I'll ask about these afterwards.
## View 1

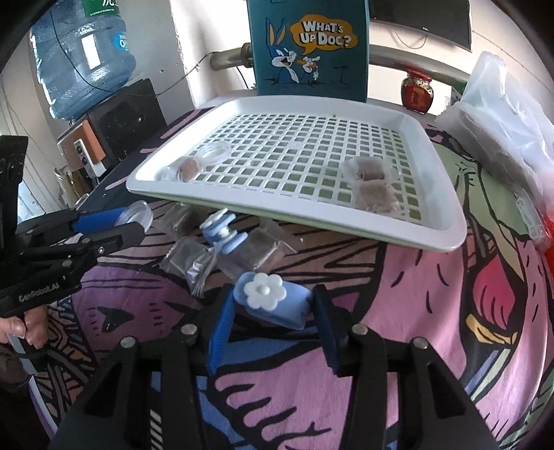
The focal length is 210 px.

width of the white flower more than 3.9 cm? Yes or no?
no
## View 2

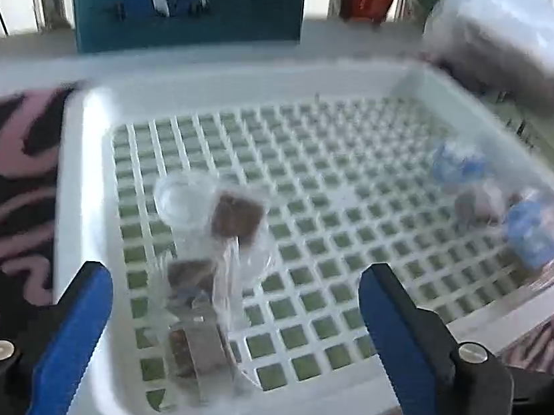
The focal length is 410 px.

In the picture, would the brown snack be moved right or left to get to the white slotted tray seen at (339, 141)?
right
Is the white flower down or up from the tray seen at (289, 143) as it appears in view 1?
down
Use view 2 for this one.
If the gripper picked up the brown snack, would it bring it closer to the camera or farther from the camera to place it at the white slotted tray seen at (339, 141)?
farther
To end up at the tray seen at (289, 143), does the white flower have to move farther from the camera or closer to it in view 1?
farther
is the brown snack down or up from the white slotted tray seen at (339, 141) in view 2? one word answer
down
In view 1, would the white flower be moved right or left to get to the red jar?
right
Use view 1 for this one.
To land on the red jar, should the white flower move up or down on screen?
up
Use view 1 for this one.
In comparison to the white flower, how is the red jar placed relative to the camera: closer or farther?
farther
